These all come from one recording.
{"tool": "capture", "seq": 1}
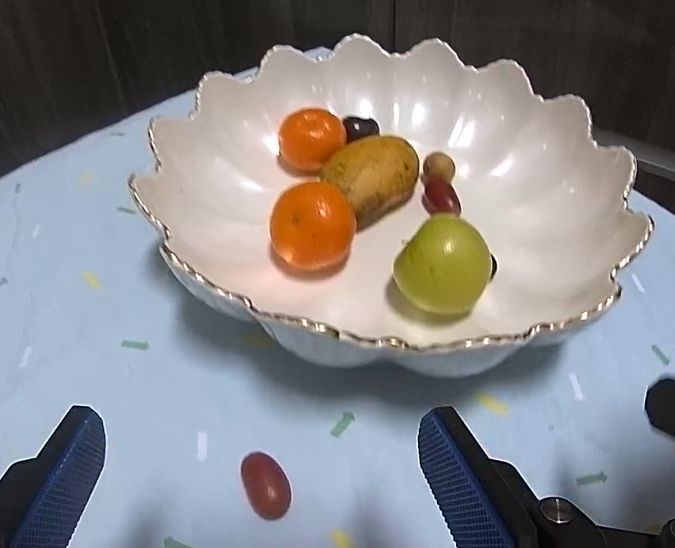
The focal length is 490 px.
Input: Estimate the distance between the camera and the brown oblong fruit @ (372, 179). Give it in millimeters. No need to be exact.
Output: 277 millimetres.
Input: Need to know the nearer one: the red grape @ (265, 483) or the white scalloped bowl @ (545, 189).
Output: The red grape.
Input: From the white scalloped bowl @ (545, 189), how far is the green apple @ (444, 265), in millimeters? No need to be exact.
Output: 132 millimetres.
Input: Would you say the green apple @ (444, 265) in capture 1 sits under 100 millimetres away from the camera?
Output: No.
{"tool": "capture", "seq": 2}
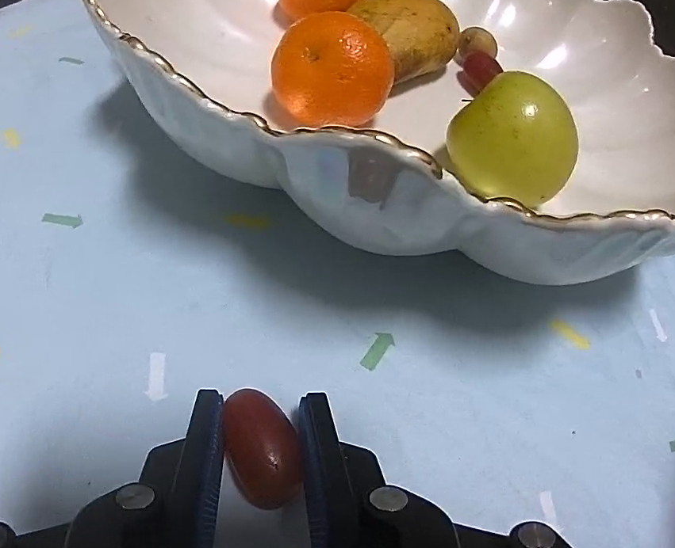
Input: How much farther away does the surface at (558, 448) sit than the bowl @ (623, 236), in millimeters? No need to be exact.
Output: 38 millimetres.
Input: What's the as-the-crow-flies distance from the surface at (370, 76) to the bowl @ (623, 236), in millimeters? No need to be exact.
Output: 107 millimetres.
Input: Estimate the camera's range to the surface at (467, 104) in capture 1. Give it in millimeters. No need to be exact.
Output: 343 millimetres.
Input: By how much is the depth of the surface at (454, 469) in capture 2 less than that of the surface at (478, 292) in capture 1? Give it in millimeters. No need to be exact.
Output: 102 millimetres.
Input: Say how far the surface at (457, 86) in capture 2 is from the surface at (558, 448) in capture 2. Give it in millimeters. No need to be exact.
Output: 172 millimetres.
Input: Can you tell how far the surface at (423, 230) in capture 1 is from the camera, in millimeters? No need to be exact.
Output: 226 millimetres.
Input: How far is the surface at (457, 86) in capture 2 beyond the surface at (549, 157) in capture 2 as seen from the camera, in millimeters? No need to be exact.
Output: 78 millimetres.
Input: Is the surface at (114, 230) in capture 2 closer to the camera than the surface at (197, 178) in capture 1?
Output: Yes.
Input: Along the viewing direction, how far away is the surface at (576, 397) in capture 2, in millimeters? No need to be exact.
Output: 143 millimetres.
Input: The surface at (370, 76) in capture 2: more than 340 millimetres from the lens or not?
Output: No.
